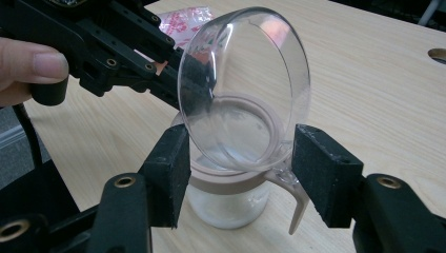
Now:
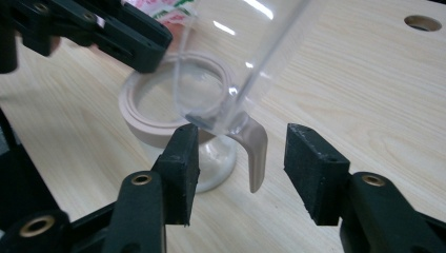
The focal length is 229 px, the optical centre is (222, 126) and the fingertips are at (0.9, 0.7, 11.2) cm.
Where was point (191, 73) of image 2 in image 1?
[229, 113]
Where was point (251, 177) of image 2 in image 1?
[294, 222]
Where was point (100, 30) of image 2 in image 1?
[156, 77]
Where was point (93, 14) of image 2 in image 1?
[150, 61]
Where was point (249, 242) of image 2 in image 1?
out of view
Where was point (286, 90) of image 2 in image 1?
[314, 122]
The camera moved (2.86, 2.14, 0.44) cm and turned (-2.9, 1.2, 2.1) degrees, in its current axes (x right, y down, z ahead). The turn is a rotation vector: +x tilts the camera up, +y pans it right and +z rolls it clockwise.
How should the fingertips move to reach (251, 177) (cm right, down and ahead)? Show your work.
In image 1: (294, 222)
Lens distortion: small
Corrected for the turn = (294, 222) rotated by (2.9, -1.2, -2.1) degrees = (291, 206)
Shift in x = 291 − 251 = 40 px
Pixels from centre = 291 − 222 = 69 px
Depth = (focal length × move right − pixels from centre × move ahead) ÷ shift = (229 × 2.86 − 69 × 0.44) ÷ 40 = (654.94 − 30.36) ÷ 40 = 624.58 ÷ 40 = 15.6 cm
Right of the camera = (x − centre x) × depth ÷ focal length = (251 − 222) × 15.6 ÷ 229 = 2.0 cm
Down from the camera = (y − centre y) × depth ÷ focal length = (177 − 126) × 15.6 ÷ 229 = 3.5 cm
Offset = (right, down, depth) − fingertips = (2.0, 3.5, 15.6) − (0.9, 0.7, 11.2) = (1.1, 2.8, 4.4) cm
Between the fingers? no
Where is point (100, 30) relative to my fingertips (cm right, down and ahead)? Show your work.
In image 1: (156, 77)
Lens distortion: small
Corrected for the turn = (156, 77) rotated by (2.9, -1.2, -2.1) degrees = (148, 67)
Shift in x = 148 − 100 = 48 px
Pixels from centre = 148 − 222 = -74 px
Depth = (focal length × move right − pixels from centre × move ahead) ÷ shift = (229 × 2.86 − (-74) × 0.44) ÷ 48 = (654.94 − (-32.56)) ÷ 48 = 687.5 ÷ 48 = 14.3 cm
Right of the camera = (x − centre x) × depth ÷ focal length = (100 − 222) × 14.3 ÷ 229 = -7.6 cm
Down from the camera = (y − centre y) × depth ÷ focal length = (30 − 126) × 14.3 ÷ 229 = -6.0 cm
Offset = (right, down, depth) − fingertips = (-7.6, -6.0, 14.3) − (0.9, 0.7, 11.2) = (-8.5, -6.7, 3.1) cm
Between the fingers? no
